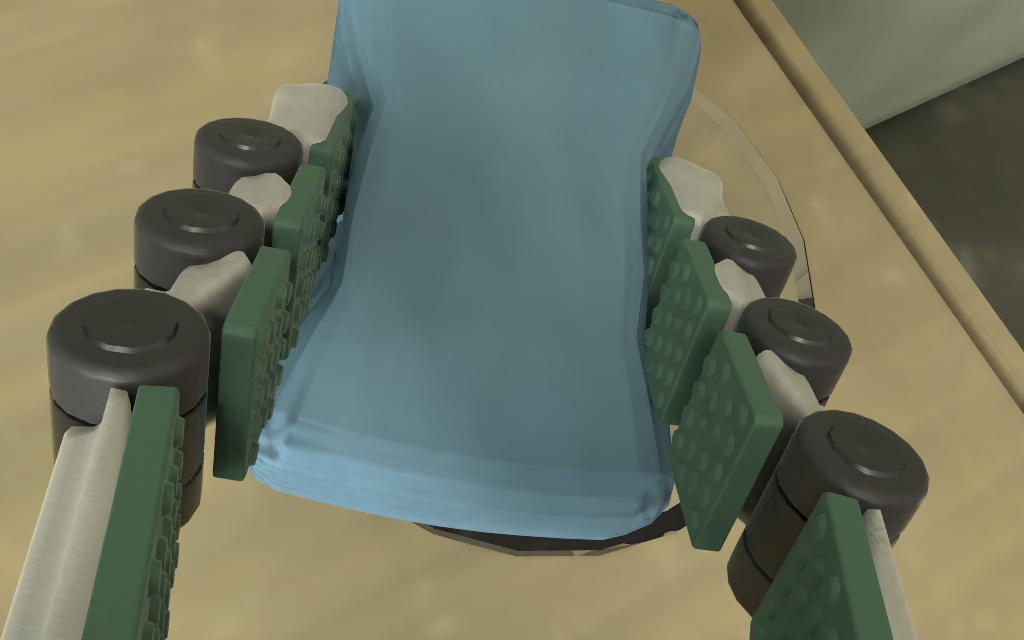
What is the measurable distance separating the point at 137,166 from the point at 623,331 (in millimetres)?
166

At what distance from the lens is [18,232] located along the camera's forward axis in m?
0.238

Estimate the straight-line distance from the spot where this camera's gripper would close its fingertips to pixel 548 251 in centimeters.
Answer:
0.9

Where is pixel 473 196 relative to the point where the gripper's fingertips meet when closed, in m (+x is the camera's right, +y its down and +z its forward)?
(-0.003, -0.006, 0.001)

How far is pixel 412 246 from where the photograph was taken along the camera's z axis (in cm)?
14.4

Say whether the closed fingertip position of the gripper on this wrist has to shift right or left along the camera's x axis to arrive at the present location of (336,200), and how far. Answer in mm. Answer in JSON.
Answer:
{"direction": "left", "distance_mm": 25}

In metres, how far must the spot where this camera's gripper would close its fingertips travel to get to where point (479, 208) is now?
0.005

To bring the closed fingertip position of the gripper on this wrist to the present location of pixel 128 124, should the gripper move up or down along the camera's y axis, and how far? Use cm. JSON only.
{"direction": "up", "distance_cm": 4.0}

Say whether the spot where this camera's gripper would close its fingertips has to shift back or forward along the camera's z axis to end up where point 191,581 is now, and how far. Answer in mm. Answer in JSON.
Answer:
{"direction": "forward", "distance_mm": 68}

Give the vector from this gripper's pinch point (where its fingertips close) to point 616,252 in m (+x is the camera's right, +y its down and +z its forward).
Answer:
(0.020, 0.003, 0.000)

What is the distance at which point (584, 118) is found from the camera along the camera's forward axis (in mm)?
159

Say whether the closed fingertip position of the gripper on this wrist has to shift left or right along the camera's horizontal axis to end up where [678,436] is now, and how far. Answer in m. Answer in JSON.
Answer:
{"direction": "right", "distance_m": 0.025}

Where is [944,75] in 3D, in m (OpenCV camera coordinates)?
(0.504, -0.285, 1.075)

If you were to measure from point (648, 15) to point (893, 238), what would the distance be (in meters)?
0.159

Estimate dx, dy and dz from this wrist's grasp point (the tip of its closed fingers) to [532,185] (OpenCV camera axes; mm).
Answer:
(6, -8, 4)

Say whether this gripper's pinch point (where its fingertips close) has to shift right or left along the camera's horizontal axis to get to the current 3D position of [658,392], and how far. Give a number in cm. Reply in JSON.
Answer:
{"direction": "right", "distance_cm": 2.4}

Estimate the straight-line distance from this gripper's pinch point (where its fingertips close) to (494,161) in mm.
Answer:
13

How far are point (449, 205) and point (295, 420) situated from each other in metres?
0.042

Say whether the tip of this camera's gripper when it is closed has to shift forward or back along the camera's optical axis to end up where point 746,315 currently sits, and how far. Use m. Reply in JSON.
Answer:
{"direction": "back", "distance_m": 0.028}

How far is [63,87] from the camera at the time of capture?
25.5 centimetres
